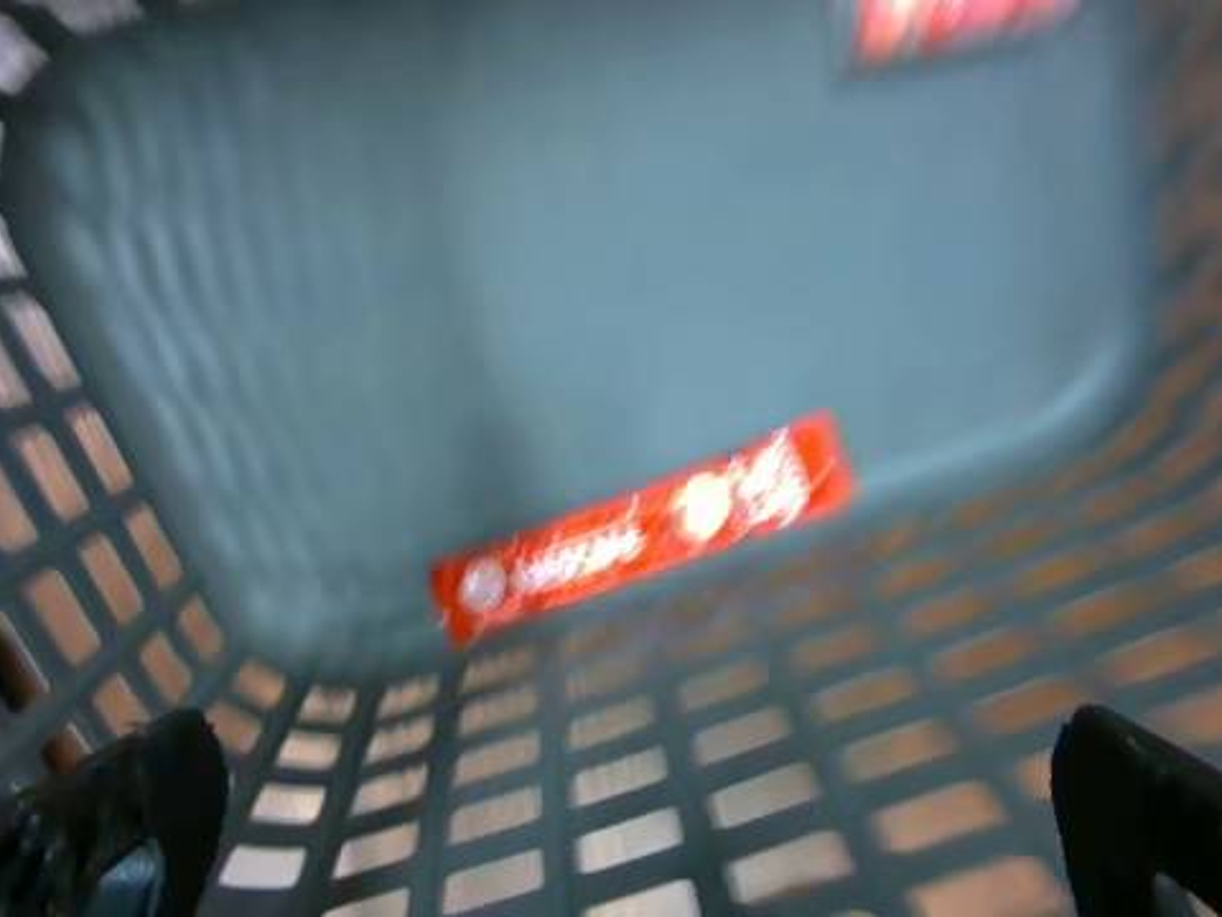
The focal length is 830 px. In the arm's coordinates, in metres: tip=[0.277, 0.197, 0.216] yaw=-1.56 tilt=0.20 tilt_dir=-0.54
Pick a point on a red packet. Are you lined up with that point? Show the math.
Red packet: at (767, 487)
Going straight down, the gripper lands at: (586, 390)
Error right in the image ~ 0.067 m
Error up in the image ~ -0.038 m
Image right, in the arm's axes = (cos(yaw), sin(yaw)) = (cos(-1.56), sin(-1.56)) = (0.011, -1.000)
Image up, in the arm's axes = (-sin(yaw), cos(yaw)) = (1.000, 0.011)
Move = error right * image right + error up * image up = 0.067 * (0.011, -1.000) + (-0.038) * (1.000, 0.011) = (-0.037, -0.067) m
New position = tip + move = (0.277, 0.197) + (-0.037, -0.067) = (0.240, 0.130) m
Distance to move = sqrt((-0.037)**2 + (-0.067)**2) = 0.077 m
Lined up (within 0.02 m)? 0.077 >= 0.02, so no
